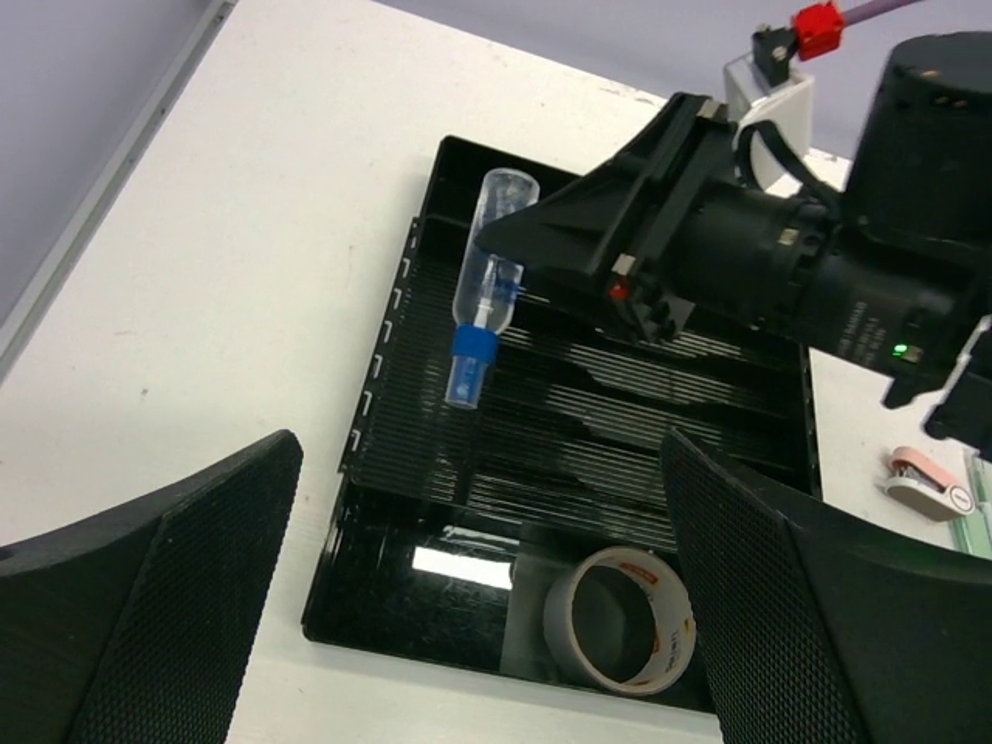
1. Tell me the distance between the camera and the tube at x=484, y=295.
12 in
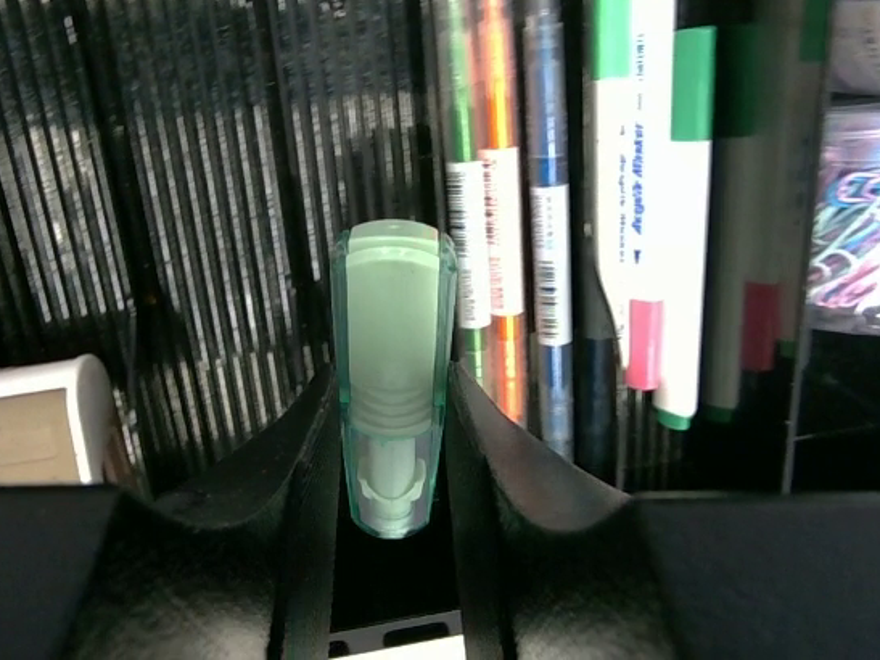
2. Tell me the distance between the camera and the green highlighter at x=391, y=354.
5 in
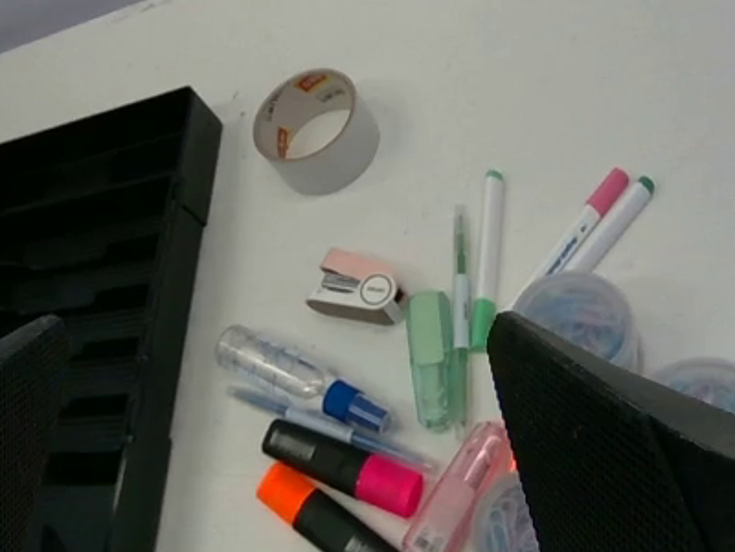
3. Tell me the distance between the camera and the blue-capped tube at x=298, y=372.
18 in
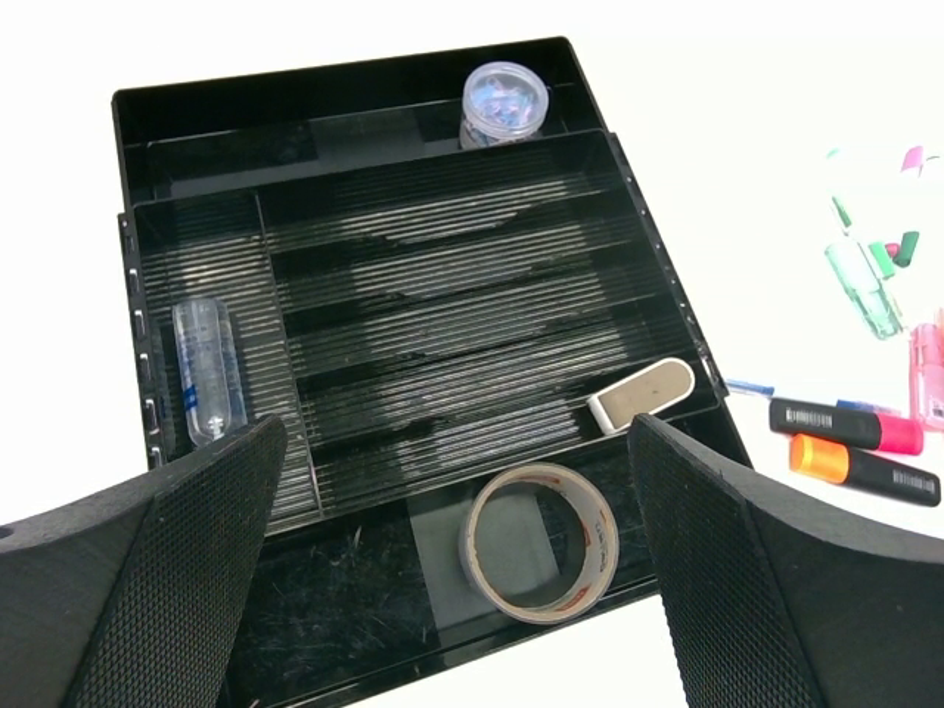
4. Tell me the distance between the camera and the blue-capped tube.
13 in
